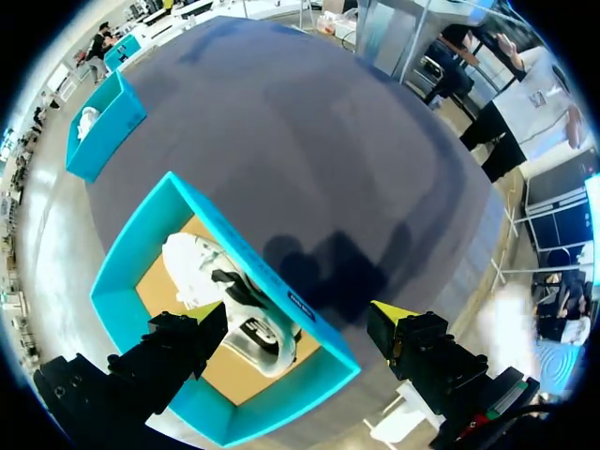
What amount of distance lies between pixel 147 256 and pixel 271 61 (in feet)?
2.04

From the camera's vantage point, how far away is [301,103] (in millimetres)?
409

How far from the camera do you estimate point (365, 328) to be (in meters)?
0.34

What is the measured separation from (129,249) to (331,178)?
0.40m

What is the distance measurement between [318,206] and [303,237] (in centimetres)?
6.5

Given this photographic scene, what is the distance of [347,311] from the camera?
0.34 meters

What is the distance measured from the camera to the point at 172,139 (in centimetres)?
39.0

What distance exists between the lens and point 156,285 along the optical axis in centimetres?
33.0

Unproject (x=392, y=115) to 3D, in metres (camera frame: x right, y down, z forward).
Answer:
(0.245, -0.297, 0.414)

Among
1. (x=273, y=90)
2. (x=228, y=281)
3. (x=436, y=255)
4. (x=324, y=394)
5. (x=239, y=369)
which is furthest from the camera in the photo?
(x=273, y=90)

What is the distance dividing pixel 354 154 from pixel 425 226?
22.0 cm

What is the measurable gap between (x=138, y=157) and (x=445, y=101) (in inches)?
105.65

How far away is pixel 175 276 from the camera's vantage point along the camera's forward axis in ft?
0.88

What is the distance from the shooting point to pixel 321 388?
20.6 centimetres

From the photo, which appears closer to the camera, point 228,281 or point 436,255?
point 228,281

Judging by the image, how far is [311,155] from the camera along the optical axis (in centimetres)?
38.6

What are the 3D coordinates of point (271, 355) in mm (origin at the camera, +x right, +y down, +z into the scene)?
(-43, 200, 267)

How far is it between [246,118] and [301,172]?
0.19 m

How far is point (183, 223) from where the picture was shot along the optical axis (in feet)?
1.14

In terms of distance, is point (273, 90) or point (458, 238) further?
point (273, 90)

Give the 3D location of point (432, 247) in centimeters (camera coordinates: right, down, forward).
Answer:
(29.4, 4.1, 36.3)

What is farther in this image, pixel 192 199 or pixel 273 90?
pixel 273 90

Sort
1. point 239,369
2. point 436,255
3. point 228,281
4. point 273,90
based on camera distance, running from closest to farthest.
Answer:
point 228,281, point 239,369, point 436,255, point 273,90
